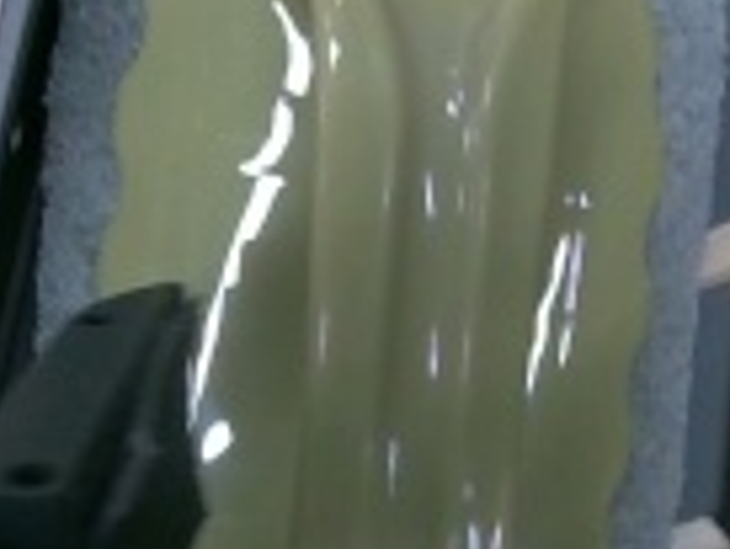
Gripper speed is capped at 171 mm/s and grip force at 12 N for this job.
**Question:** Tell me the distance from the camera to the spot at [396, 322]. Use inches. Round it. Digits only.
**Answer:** 4

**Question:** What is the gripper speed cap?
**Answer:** 171 mm/s

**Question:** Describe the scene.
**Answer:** A glossy yellow-green item with lengthwise ridges and wavy sides fills the middle of a blurry close-up, with bright reflections on its surface. Rough grey material shows along both sides. A black part, likely a gripper finger, reaches in at the lower left.

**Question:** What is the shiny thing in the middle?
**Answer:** A yellow-green, ridged item with wavy edges

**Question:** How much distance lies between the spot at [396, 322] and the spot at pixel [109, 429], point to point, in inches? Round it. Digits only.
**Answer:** 1

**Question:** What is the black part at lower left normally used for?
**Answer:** Gripping objects

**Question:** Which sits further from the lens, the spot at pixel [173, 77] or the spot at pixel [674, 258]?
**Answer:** spot at pixel [674, 258]

